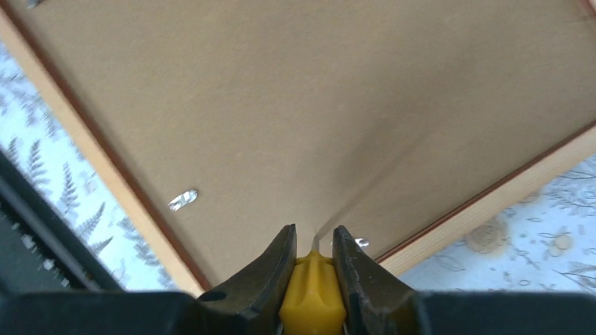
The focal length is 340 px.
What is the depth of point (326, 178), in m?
0.234
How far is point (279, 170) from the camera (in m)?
0.236
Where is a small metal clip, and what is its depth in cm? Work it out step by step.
Position in the image: (187, 197)
Opposite edges: (168, 207), (197, 192)
Size in pixels = √((197 − 168)² + (207 − 192)²) = 33 px
Actual size ≈ 2.5 cm
Depth = focal length × actual size ÷ size in pixels = 340 × 2.5 ÷ 33 = 25.8 cm
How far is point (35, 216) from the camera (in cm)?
27.5
